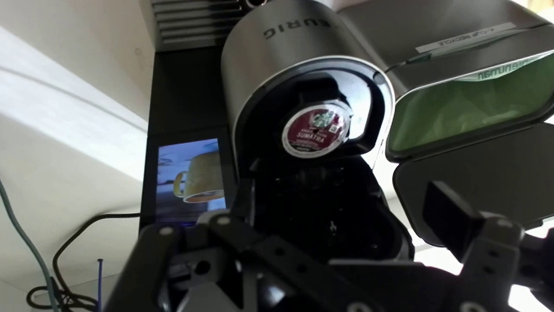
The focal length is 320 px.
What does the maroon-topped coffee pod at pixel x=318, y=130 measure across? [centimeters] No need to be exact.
5 centimeters
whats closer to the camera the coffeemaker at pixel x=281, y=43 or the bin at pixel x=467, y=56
the coffeemaker
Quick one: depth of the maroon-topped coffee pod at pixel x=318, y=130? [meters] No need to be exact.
0.23 meters
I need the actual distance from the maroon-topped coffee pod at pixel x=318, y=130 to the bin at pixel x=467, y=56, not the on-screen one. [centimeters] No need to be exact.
23 centimeters
